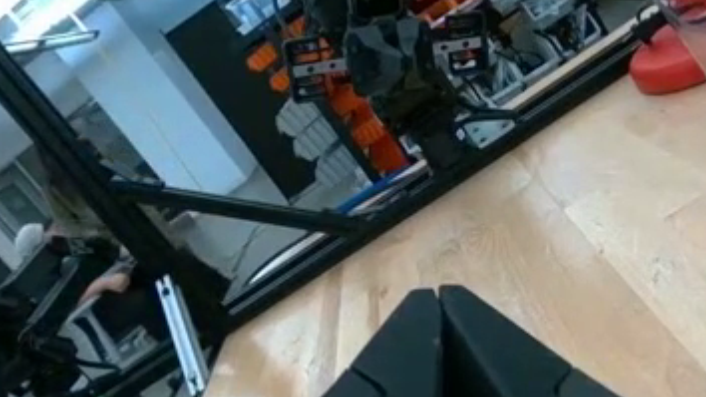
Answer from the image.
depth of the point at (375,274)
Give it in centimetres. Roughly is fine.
approx. 69 centimetres

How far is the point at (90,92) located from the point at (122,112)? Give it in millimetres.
approx. 286 millimetres

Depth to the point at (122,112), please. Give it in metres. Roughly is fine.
approx. 5.10 metres

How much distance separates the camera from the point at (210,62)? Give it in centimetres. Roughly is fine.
approx. 469 centimetres

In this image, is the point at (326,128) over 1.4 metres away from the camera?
yes

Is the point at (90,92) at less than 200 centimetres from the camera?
no

